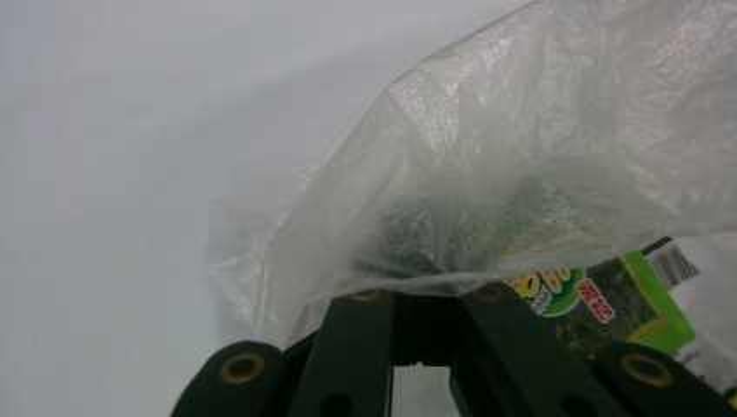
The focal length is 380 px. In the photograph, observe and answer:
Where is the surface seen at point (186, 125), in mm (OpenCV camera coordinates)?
(-93, -42, 192)

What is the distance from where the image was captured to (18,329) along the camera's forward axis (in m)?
0.155

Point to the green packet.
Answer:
[621,304]

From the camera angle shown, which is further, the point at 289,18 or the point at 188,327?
the point at 289,18

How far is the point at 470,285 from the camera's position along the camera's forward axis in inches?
3.18

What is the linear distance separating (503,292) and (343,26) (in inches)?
8.00

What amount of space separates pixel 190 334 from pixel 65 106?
5.04 inches

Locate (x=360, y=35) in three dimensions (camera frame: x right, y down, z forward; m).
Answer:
(-0.005, -0.106, 0.229)

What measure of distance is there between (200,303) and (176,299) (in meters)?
0.011

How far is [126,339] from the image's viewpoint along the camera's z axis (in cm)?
16.1

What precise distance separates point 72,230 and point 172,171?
5.0 centimetres

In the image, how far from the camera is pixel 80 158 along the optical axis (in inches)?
7.02

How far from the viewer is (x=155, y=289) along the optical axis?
6.62 inches

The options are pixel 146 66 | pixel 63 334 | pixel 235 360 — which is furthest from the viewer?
pixel 146 66

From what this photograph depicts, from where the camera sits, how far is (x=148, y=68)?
197 mm

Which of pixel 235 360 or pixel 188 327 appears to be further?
pixel 188 327

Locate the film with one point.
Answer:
[520, 164]

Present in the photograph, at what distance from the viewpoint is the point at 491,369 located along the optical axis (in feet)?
0.201

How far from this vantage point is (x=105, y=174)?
17.8 centimetres
